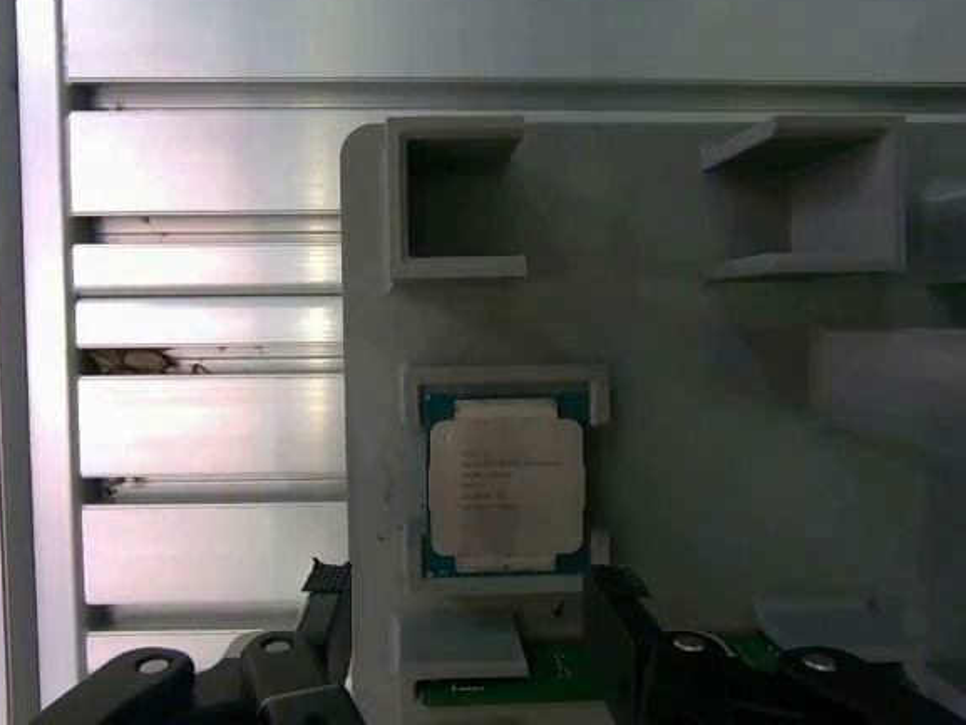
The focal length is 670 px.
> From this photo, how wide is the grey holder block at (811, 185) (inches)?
1.8 in.
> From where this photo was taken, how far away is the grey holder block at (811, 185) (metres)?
0.185 m.
